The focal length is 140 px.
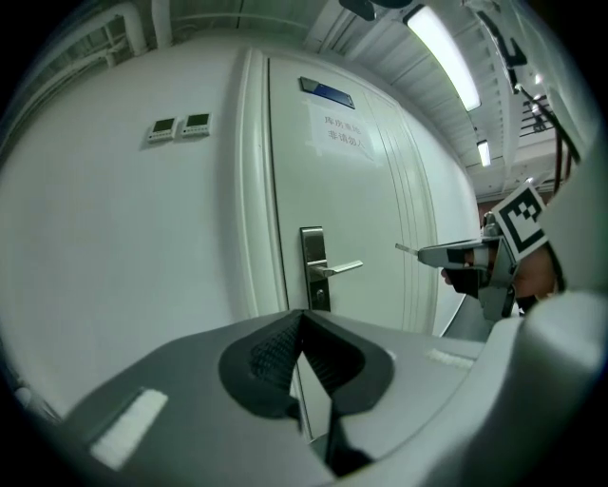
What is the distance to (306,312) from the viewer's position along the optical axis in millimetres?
102

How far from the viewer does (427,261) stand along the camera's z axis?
0.179 m

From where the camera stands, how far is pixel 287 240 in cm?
37.8

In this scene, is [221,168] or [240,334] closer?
[240,334]

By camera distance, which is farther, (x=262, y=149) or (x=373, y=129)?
(x=373, y=129)

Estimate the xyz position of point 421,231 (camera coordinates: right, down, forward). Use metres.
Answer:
(0.634, -0.063, 0.630)

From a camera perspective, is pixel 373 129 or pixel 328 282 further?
pixel 373 129

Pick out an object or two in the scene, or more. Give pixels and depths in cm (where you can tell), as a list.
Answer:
- key (407, 249)
- lock plate (313, 267): 39.0 cm

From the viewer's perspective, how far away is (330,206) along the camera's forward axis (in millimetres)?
427

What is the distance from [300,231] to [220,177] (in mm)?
255

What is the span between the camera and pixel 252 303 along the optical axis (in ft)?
1.059

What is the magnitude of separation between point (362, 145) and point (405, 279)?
61.5 centimetres

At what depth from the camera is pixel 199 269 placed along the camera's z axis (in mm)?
300

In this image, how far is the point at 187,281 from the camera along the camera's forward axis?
28.8 centimetres

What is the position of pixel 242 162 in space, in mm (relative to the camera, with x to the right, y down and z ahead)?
(-151, -209, 324)

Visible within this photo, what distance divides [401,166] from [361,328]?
0.831 m

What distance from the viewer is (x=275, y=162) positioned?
1.214ft

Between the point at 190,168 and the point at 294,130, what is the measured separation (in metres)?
0.332
